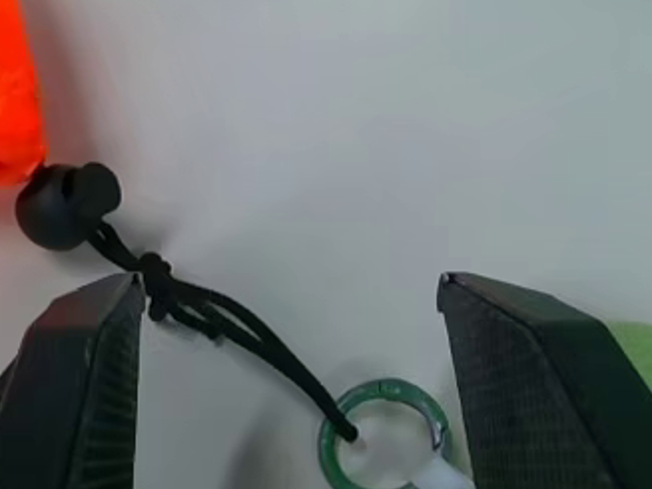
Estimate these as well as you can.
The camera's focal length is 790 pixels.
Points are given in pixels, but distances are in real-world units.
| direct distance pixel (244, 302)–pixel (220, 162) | 4 centimeters |
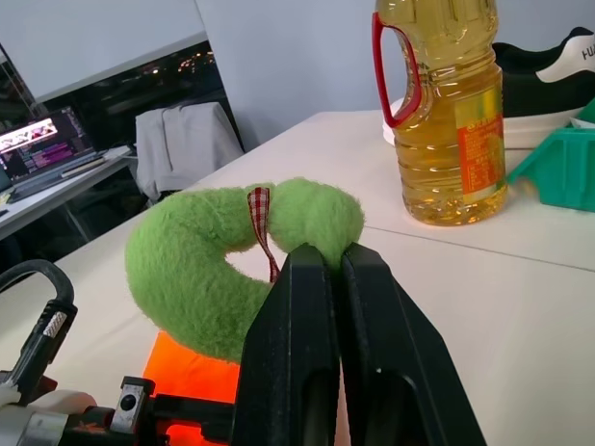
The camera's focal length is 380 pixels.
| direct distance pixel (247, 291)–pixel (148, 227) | 3 centimeters |
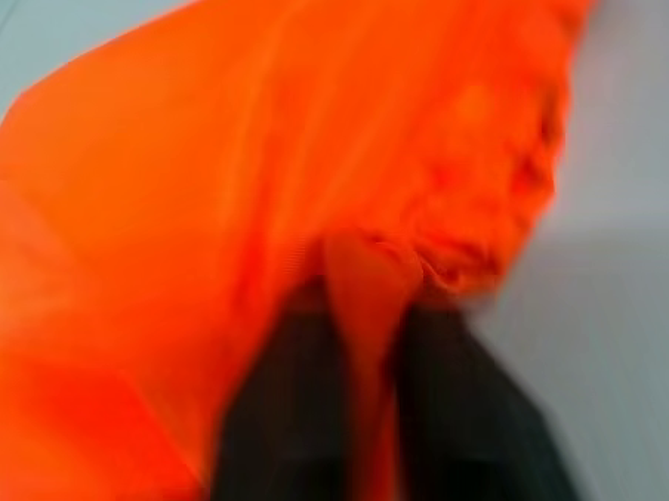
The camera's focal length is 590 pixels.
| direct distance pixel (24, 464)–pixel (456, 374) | 12 centimeters |
